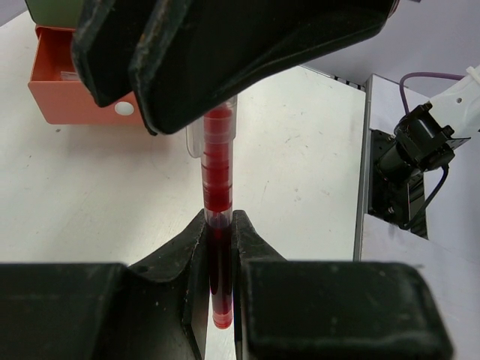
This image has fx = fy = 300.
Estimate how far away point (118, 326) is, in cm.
4.0
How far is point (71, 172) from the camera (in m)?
0.408
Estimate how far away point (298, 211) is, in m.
0.457
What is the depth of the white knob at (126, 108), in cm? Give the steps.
Actual span ≈ 2.1 cm
Endpoints: (115, 108), (133, 108)
Span in the image = 133 - 115 = 18 px
Depth = focal length * actual span / span in the image = 300 * 2.1 / 18 = 35.0 cm
